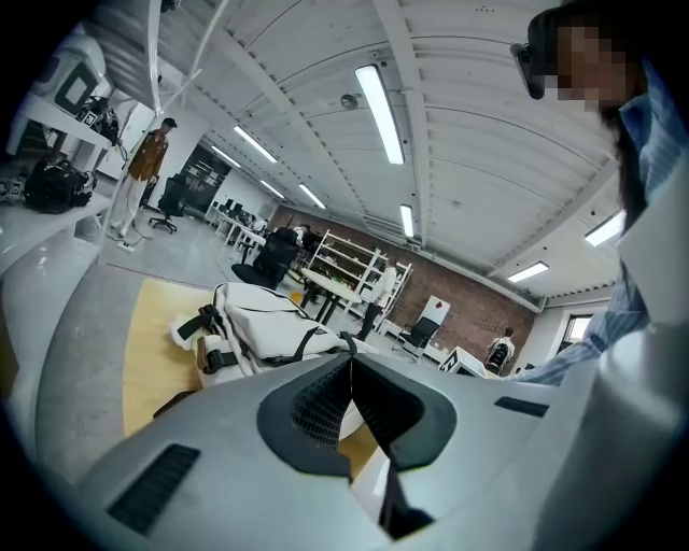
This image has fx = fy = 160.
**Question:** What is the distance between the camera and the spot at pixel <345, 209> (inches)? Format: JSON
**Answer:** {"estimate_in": 193.8}

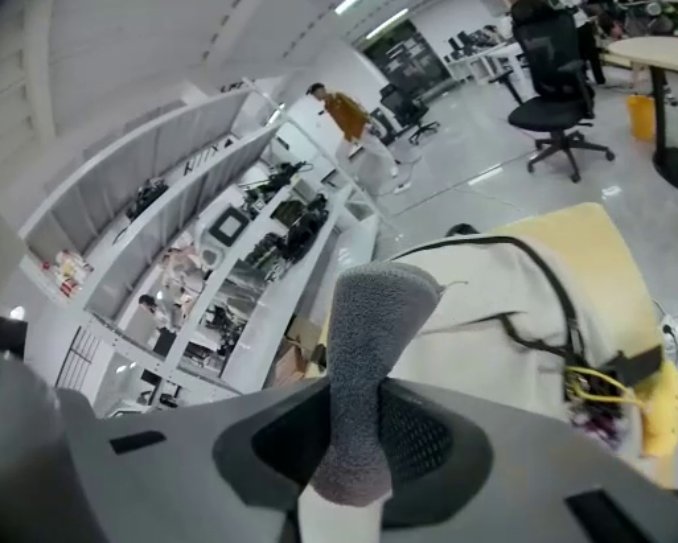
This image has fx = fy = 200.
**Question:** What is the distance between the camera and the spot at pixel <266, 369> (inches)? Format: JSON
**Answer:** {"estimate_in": 33.6}

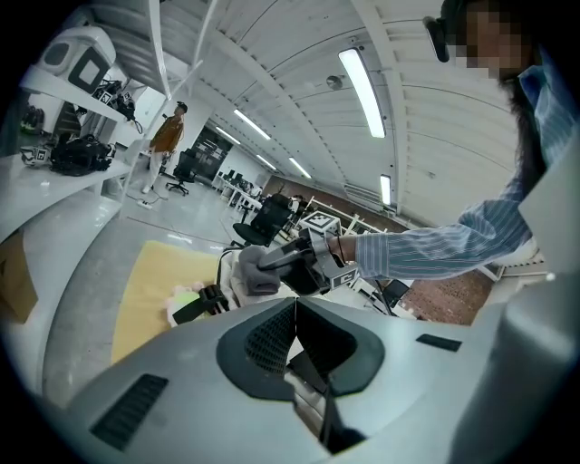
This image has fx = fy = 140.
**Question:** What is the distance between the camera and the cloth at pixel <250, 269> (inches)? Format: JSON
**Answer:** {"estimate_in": 10.0}

